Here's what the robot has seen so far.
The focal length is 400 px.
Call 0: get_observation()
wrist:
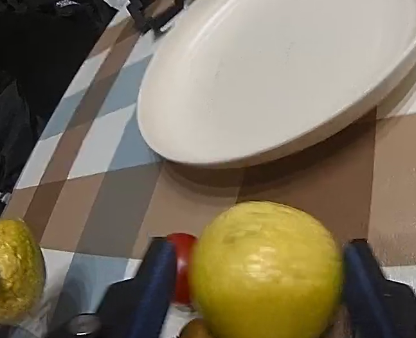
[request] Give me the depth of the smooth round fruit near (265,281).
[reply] Somewhere near 102 mm.
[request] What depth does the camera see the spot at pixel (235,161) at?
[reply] The depth is 165 mm.
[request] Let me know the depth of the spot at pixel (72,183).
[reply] The camera is 320 mm from the spot at pixel (72,183).
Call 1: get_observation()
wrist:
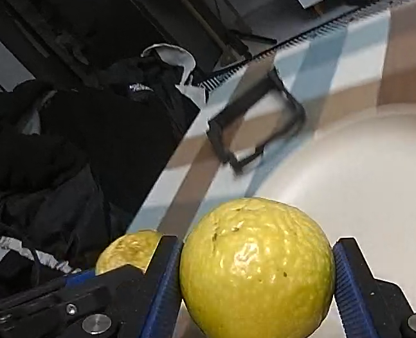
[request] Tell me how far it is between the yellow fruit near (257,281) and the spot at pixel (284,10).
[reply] approx 2320 mm
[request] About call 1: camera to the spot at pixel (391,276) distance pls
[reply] Maybe 221 mm.
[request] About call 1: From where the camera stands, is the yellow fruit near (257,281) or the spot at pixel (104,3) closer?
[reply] The closer one is the yellow fruit near (257,281).
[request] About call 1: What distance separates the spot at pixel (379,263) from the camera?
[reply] Maybe 234 mm.
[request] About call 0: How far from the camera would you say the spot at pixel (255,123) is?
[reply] I'd say 201 mm.
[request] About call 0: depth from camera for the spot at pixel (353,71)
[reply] Somewhere near 174 mm.
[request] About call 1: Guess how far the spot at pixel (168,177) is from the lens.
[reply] The spot at pixel (168,177) sits about 559 mm away.
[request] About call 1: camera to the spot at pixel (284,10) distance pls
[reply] Somewhere near 2169 mm.
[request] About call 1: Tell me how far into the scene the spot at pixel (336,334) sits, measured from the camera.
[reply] Roughly 219 mm from the viewpoint.
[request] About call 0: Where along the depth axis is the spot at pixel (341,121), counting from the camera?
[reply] Estimated at 141 mm.
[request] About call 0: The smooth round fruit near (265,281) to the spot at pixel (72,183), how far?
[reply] About 255 mm, straight-line.
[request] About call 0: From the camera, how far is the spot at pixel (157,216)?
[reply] I'd say 219 mm.
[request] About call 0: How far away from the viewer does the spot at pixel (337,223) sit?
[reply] Depth: 143 mm.
